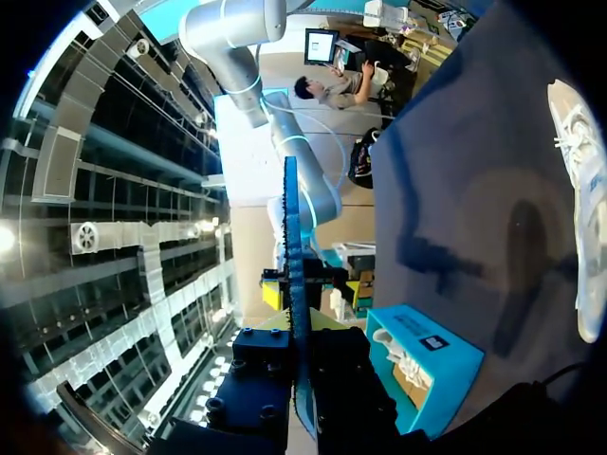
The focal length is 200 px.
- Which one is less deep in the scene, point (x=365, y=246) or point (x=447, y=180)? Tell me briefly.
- Going with point (x=447, y=180).
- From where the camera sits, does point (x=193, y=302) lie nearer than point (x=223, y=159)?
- no
